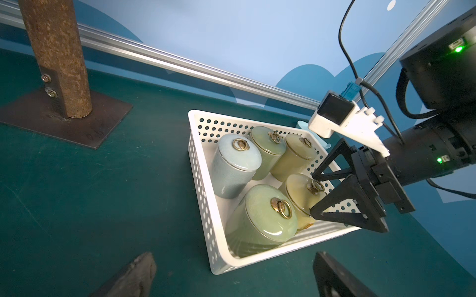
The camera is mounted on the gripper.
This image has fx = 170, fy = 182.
To close the sideways distance to the green canister at pixel (x=266, y=139), should the arm shift right or left as seen by the wrist camera? Right.
If a tool sits on the left side of the green canister at pixel (x=266, y=139) in the camera's view and pushes it sideways, will the green canister at pixel (x=266, y=139) move away from the gripper? Yes.
